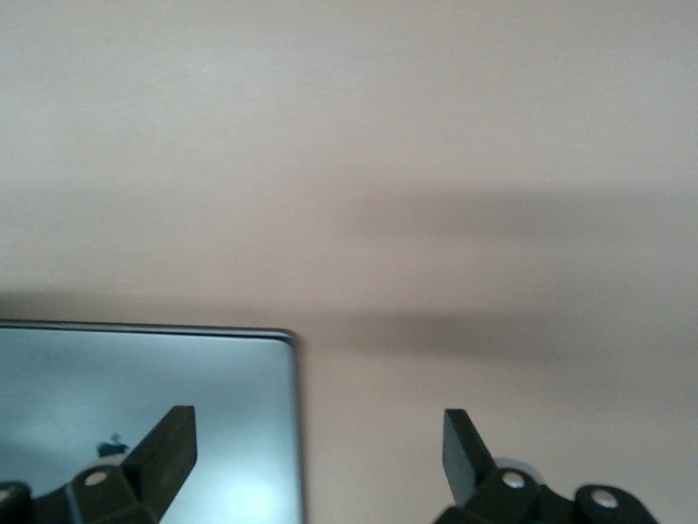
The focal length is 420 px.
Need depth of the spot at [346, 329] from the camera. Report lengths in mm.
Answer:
305 millimetres
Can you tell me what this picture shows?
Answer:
Two black gripper fingers reach in from the bottom over a plain pale surface, with a flat silver device bearing a dark logo at the lower left.
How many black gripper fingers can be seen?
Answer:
There are two black gripper fingers.
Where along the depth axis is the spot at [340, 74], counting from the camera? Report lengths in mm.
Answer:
259 millimetres
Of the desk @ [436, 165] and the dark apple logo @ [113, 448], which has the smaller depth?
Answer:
the desk
